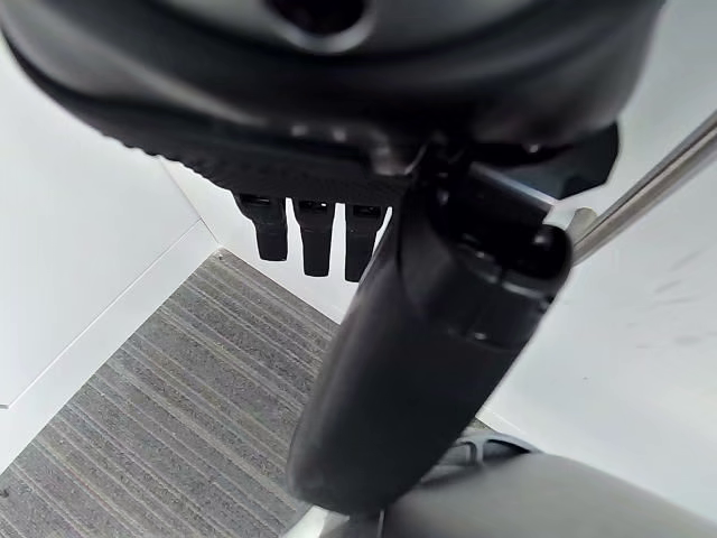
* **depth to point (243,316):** 60.2 centimetres
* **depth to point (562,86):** 4.4 centimetres
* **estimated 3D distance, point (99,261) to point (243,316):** 21.8 centimetres
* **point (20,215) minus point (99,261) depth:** -11.2 centimetres
